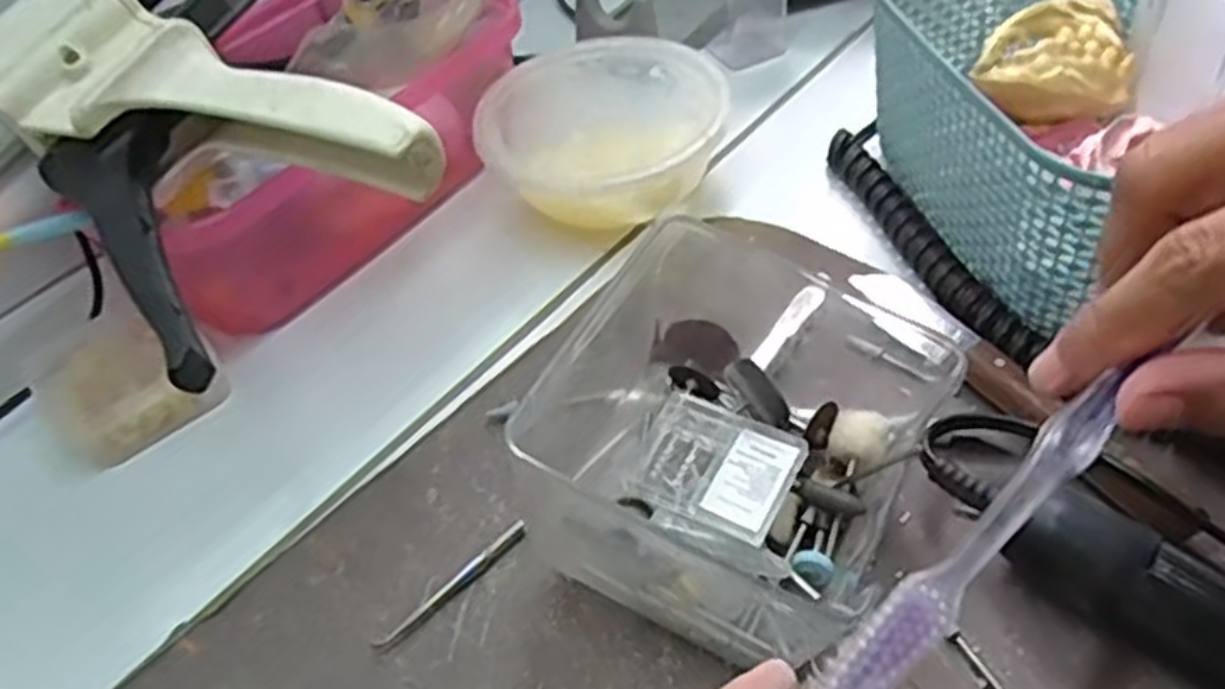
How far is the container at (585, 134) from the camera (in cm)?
41.4
